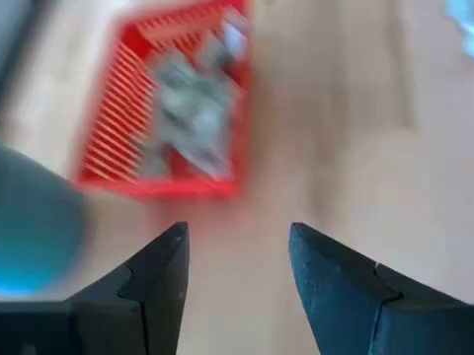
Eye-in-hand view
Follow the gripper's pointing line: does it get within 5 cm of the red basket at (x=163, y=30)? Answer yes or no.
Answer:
No.
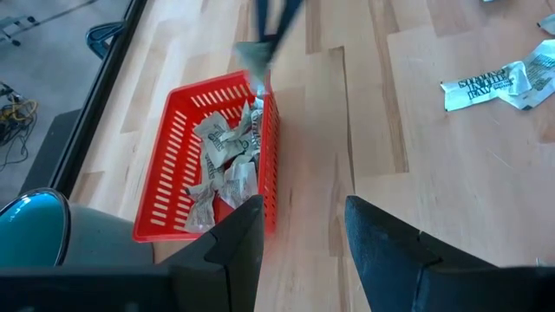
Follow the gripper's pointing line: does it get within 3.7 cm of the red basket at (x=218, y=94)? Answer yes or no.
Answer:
No.
